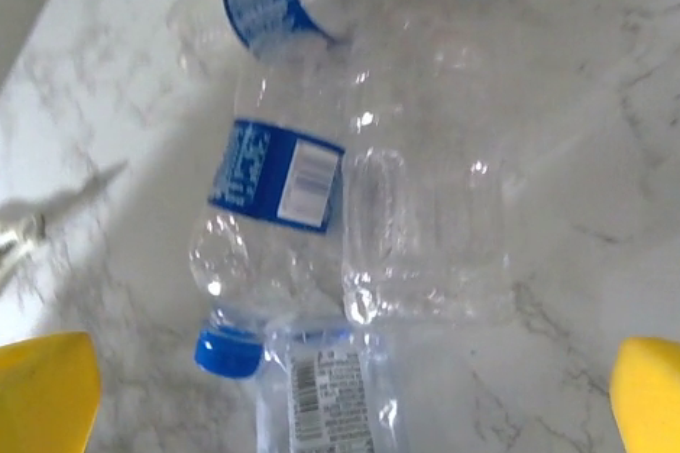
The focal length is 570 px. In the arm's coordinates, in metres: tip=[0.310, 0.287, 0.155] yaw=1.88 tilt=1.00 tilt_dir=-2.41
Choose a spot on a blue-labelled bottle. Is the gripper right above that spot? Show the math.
Blue-labelled bottle: at (272, 177)
Going straight down, the gripper lands at: (572, 390)
Offset right in the image ≈ -0.097 m
Offset up in the image ≈ 0.084 m
Image right, in the arm's axes = (cos(yaw), sin(yaw)) = (cos(1.88), sin(1.88)) = (-0.304, 0.953)
Image up, in the arm's axes = (-sin(yaw), cos(yaw)) = (-0.953, -0.304)
Move = offset right × image right + offset up × image up = -0.097 × (-0.304, 0.953) + 0.084 × (-0.953, -0.304) = (-0.051, -0.118) m
Goal = tip + move = (0.310, 0.287) + (-0.051, -0.118) = (0.259, 0.169) m
Length of the move = √((-0.051)² + (-0.118)²) = 0.129 m
Lined up (within 0.02 m)? 0.129 ≥ 0.02, so no
